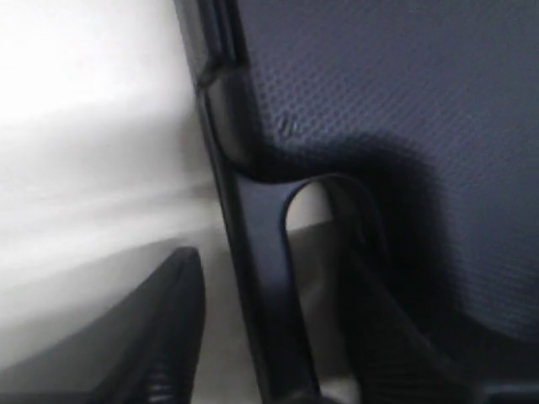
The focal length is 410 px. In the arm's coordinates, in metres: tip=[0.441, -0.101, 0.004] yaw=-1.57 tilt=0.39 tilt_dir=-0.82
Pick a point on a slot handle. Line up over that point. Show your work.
Slot handle: at (257, 252)
Spot straight below the gripper: (273, 293)
Gap right in the image ~ -0.008 m
Gap up in the image ~ 0.015 m
Image right, in the arm's axes = (cos(yaw), sin(yaw)) = (cos(-1.57), sin(-1.57)) = (0.001, -1.000)
Image up, in the arm's axes = (-sin(yaw), cos(yaw)) = (1.000, 0.001)
Move = gap right * image right + gap up * image up = -0.008 * (0.001, -1.000) + 0.015 * (1.000, 0.001) = (0.015, 0.008) m
Target = tip + move = (0.441, -0.101) + (0.015, 0.008) = (0.456, -0.093) m
Length of the move = sqrt(0.015**2 + 0.008**2) = 0.017 m
Lined up before moving (within 0.02 m)? 0.017 < 0.02, so yes
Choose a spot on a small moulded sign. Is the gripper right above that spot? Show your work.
Small moulded sign: at (289, 127)
Spot straight below the gripper: (273, 293)
Gap right in the image ~ -0.005 m, ignoring height (the point only appears right of the landing spot because of the viewpoint)
Gap up in the image ~ 0.046 m
Image right, in the arm's axes = (cos(yaw), sin(yaw)) = (cos(-1.57), sin(-1.57)) = (0.001, -1.000)
Image up, in the arm's axes = (-sin(yaw), cos(yaw)) = (1.000, 0.001)
Move = gap right * image right + gap up * image up = -0.005 * (0.001, -1.000) + 0.046 * (1.000, 0.001) = (0.046, 0.005) m
Target = tip + move = (0.441, -0.101) + (0.046, 0.005) = (0.487, -0.096) m
Length of the move = sqrt(0.046**2 + 0.005**2) = 0.046 m
Lined up (within 0.02 m)? 0.046 >= 0.02, so no
